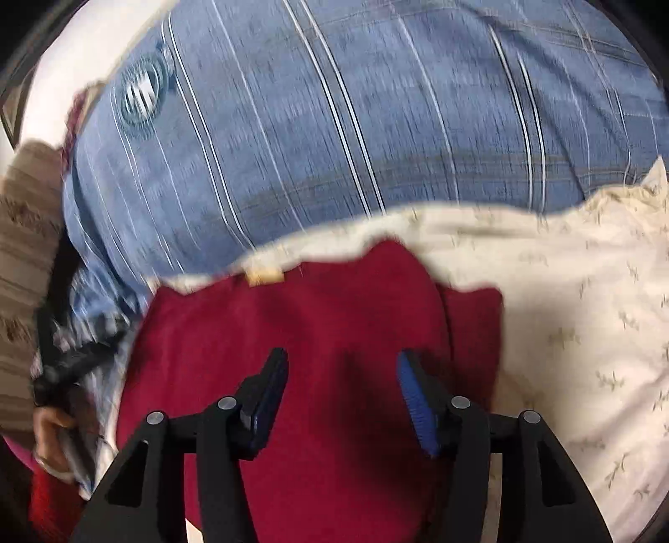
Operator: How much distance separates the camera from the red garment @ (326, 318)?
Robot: About 7.5 inches.
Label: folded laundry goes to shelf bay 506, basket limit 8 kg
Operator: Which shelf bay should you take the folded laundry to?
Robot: Shelf bay 506
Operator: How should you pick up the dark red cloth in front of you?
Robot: Pinch a fold of the fabric gently between your fingers and lift it slowly so it doesn't snag or drag other cloth along.
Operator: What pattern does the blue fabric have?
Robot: It has thin pale lines running across it, some of them in pairs.
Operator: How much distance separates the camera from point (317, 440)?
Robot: About 5.3 inches.
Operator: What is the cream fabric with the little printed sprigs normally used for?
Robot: It looks like fabric that would be used for bedding or clothing.
